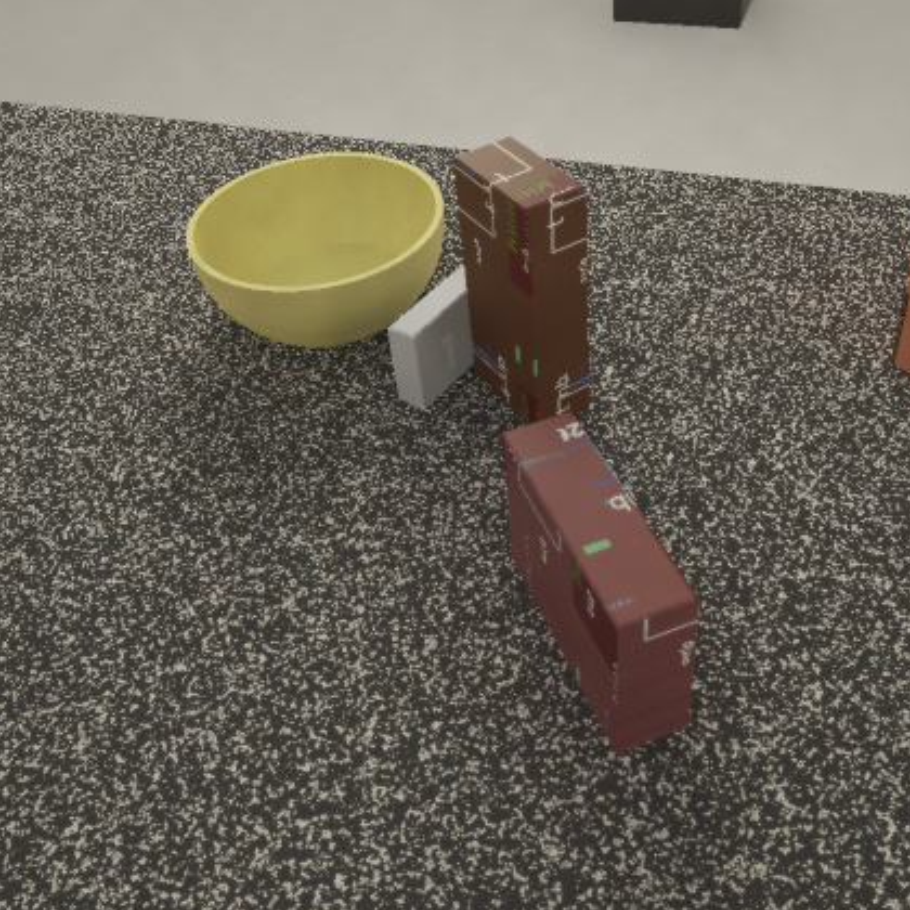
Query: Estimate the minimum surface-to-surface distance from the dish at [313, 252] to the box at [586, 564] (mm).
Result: 126 mm.
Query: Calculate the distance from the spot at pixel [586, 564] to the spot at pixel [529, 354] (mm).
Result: 121 mm.
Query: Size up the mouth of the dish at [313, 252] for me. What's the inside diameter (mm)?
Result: 105 mm.
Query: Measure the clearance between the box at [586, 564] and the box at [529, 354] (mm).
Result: 55 mm.
